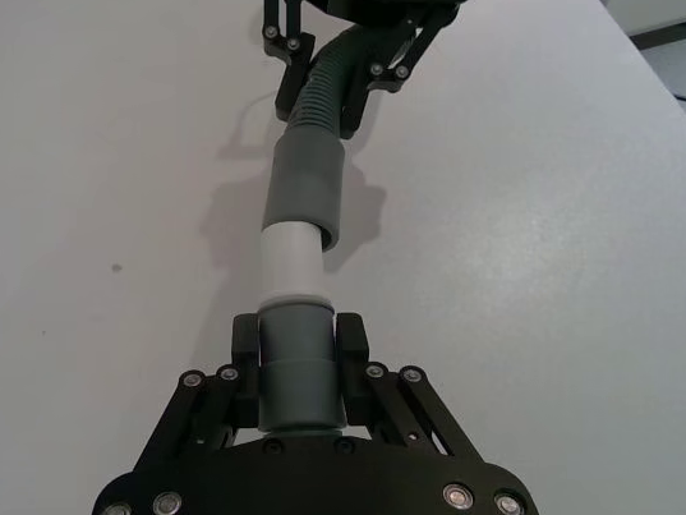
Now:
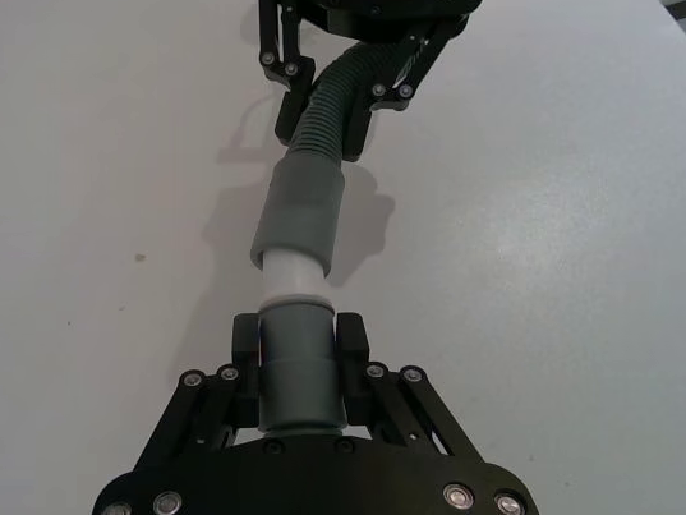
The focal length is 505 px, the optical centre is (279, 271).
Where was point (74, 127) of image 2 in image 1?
[54, 140]
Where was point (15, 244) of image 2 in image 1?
out of view
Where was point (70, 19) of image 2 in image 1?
[55, 34]
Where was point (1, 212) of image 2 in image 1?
out of view
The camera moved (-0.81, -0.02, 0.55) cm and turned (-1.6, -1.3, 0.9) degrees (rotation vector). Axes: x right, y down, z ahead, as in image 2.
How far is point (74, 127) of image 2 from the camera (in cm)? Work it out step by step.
Match in image 1: (54, 140)
Lens distortion: small
With the camera's turn undone = (54, 140) rotated by (1.6, 1.3, -0.9) degrees = (64, 130)
Parallax in x = 64 - 74 = -10 px
Pixels from centre = 64 - 279 = -215 px
Depth = (focal length * move right - pixels from centre * move ahead) / parallax = (505 * (-0.81) - (-215) * 0.55) / (-10) = (-409.05 - (-118.25)) / (-10) = -290.8 / (-10) = 29.1 cm
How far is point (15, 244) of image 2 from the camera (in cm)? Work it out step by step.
Match in image 1: out of view, so can't triangulate
Depth: about 23.6 cm
